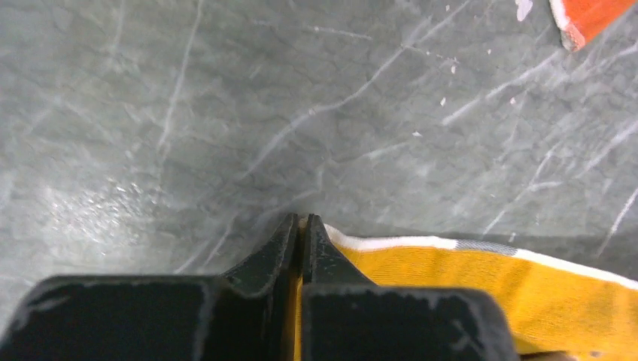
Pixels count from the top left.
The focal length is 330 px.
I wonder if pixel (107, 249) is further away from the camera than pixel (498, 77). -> No.
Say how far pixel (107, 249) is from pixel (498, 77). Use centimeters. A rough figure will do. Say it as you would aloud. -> Twenty centimetres.
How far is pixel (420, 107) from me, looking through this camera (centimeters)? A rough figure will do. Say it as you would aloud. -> Sixteen centimetres.
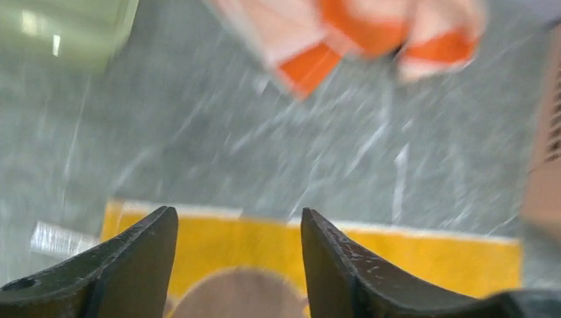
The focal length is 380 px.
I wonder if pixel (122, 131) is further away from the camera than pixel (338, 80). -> No.
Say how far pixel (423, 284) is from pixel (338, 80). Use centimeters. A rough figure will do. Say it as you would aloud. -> Thirty-four centimetres.
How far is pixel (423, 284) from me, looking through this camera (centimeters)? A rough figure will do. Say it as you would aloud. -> Eight centimetres.
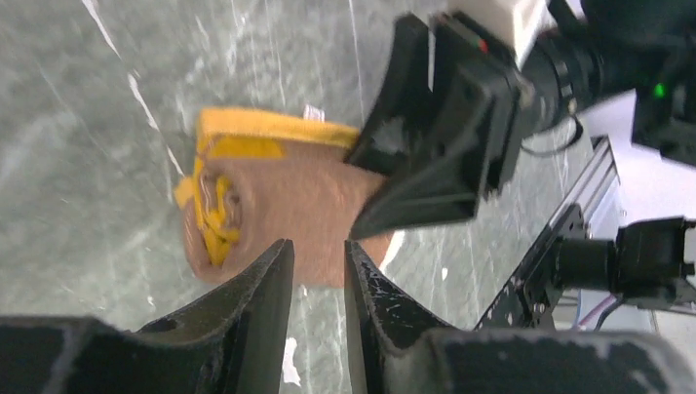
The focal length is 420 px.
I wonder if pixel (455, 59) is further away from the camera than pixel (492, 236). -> No.
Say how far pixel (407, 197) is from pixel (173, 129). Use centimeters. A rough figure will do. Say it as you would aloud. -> Fourteen centimetres.
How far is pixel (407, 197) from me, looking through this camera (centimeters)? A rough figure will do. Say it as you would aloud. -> Twenty-four centimetres.
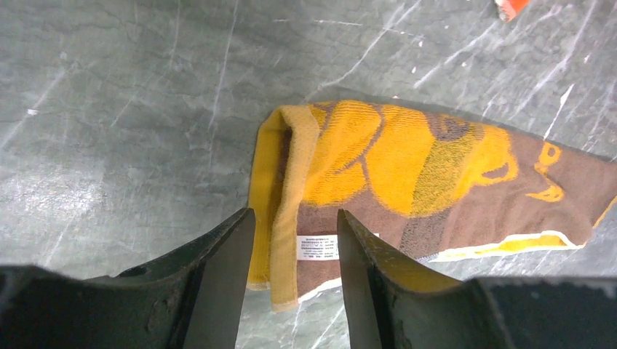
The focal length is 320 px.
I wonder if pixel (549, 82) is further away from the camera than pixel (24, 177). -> Yes.
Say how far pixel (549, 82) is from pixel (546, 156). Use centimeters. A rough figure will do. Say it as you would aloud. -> Seven centimetres.
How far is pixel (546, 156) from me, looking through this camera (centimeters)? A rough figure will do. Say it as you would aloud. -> Thirty centimetres.
